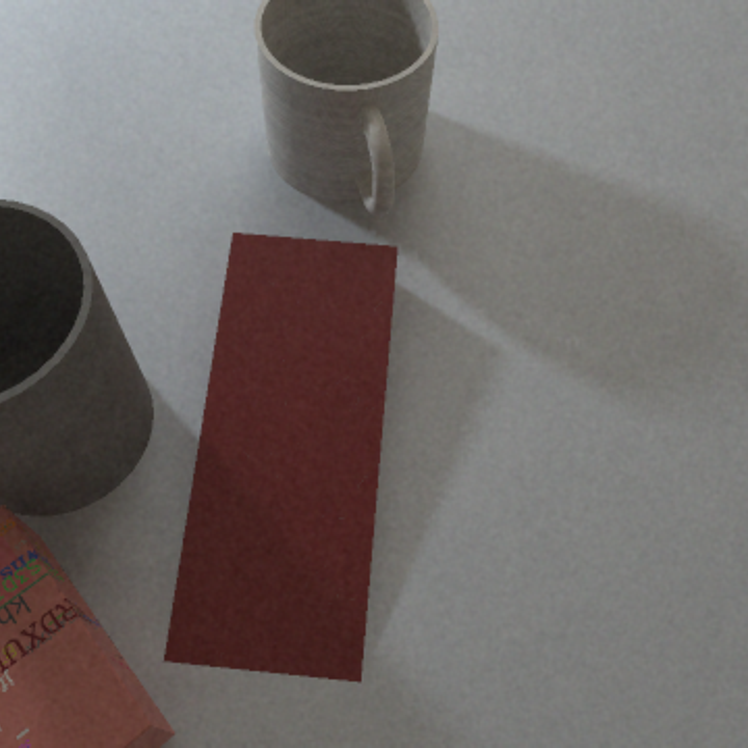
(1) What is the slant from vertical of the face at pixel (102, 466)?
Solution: Approximately 0 degrees
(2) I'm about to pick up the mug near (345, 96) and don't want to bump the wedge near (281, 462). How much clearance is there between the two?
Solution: Approximately 0.016 m
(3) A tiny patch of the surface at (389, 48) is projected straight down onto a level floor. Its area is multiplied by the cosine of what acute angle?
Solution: Approximately 90 degrees
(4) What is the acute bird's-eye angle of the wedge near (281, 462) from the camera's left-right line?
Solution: Approximately 85 degrees
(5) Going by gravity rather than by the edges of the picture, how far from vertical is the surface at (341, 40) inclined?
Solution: Approximately 0 degrees
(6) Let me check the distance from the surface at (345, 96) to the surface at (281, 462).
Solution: Approximately 0.165 m
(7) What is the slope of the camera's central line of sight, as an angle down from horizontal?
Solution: Approximately 62 degrees
